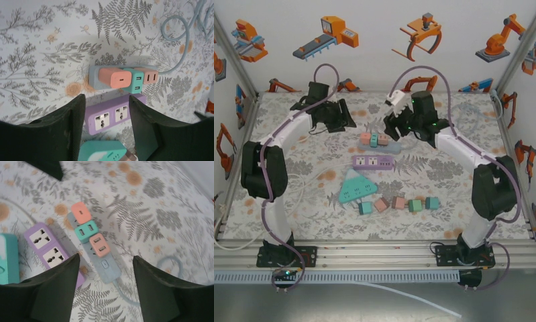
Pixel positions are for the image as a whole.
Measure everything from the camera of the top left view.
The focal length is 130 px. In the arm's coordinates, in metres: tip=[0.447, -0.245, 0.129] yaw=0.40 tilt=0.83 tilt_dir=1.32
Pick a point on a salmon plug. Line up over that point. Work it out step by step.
Salmon plug: at (115, 78)
Going straight down, the gripper lands at: (73, 78)
Error right in the image ~ 0.046 m
Error up in the image ~ 0.008 m
Image right, in the arm's axes = (cos(yaw), sin(yaw)) = (cos(0.40), sin(0.40)) = (0.921, 0.389)
Image up, in the arm's axes = (-sin(yaw), cos(yaw)) = (-0.389, 0.921)
Move = error right * image right + error up * image up = 0.046 * (0.921, 0.389) + 0.008 * (-0.389, 0.921) = (0.039, 0.025) m
Goal = tip + move = (0.447, -0.245) + (0.039, 0.025) = (0.486, -0.220) m
Length of the move = sqrt(0.039**2 + 0.025**2) = 0.046 m
Lined up before the move (within 0.02 m)? 0.046 >= 0.02, so no
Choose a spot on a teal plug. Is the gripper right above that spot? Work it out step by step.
Teal plug: at (135, 82)
Going straight down, the gripper lands at: (73, 78)
Error right in the image ~ 0.087 m
Error up in the image ~ -0.004 m
Image right, in the arm's axes = (cos(yaw), sin(yaw)) = (cos(0.40), sin(0.40)) = (0.921, 0.389)
Image up, in the arm's axes = (-sin(yaw), cos(yaw)) = (-0.389, 0.921)
Move = error right * image right + error up * image up = 0.087 * (0.921, 0.389) + (-0.004) * (-0.389, 0.921) = (0.082, 0.030) m
Goal = tip + move = (0.447, -0.245) + (0.082, 0.030) = (0.529, -0.215) m
Length of the move = sqrt(0.082**2 + 0.030**2) = 0.087 m
Lined up (within 0.02 m)? 0.087 >= 0.02, so no
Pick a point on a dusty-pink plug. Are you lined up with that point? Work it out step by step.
Dusty-pink plug: at (149, 76)
Going straight down, the gripper lands at: (73, 78)
Error right in the image ~ 0.123 m
Error up in the image ~ 0.002 m
Image right, in the arm's axes = (cos(yaw), sin(yaw)) = (cos(0.40), sin(0.40)) = (0.921, 0.389)
Image up, in the arm's axes = (-sin(yaw), cos(yaw)) = (-0.389, 0.921)
Move = error right * image right + error up * image up = 0.123 * (0.921, 0.389) + 0.002 * (-0.389, 0.921) = (0.113, 0.050) m
Goal = tip + move = (0.447, -0.245) + (0.113, 0.050) = (0.560, -0.195) m
Length of the move = sqrt(0.113**2 + 0.050**2) = 0.124 m
Lined up (within 0.02 m)? 0.124 >= 0.02, so no
